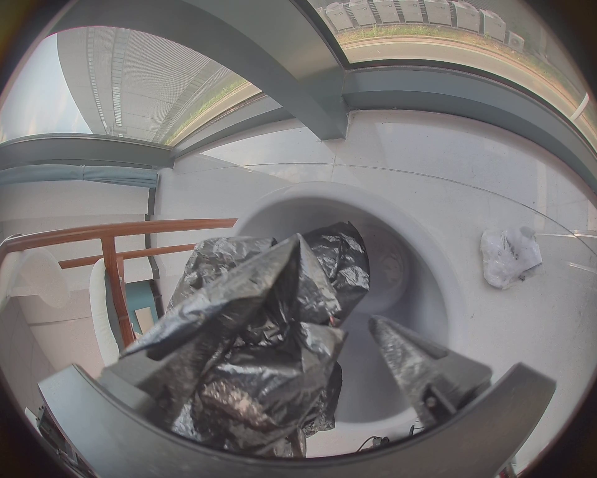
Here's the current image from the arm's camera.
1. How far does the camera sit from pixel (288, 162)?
40.5 centimeters from the camera.
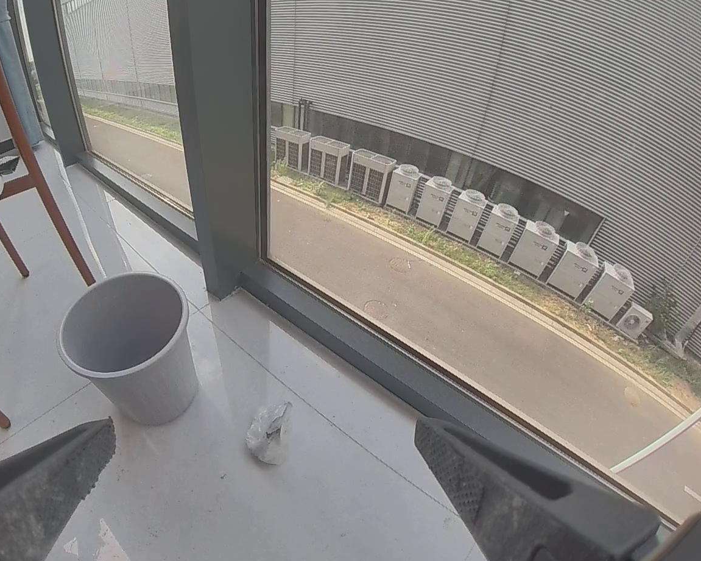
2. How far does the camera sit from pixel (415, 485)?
54.2 centimeters from the camera.
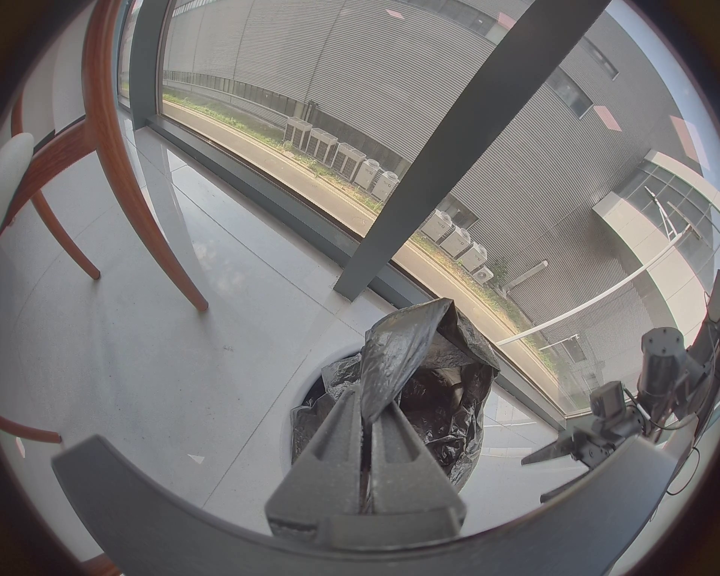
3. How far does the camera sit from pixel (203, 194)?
47.1 centimeters from the camera.
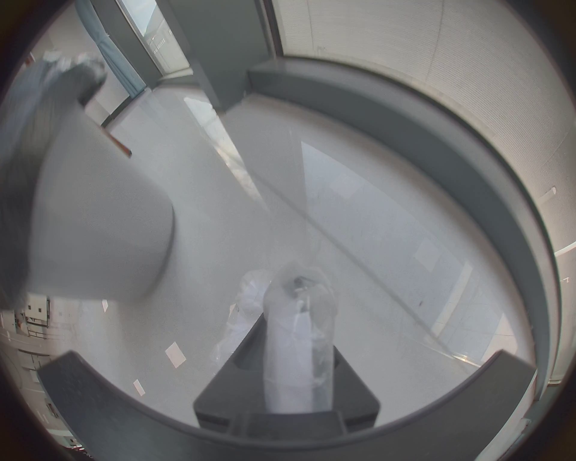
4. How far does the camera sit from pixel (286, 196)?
16.7 centimeters from the camera.
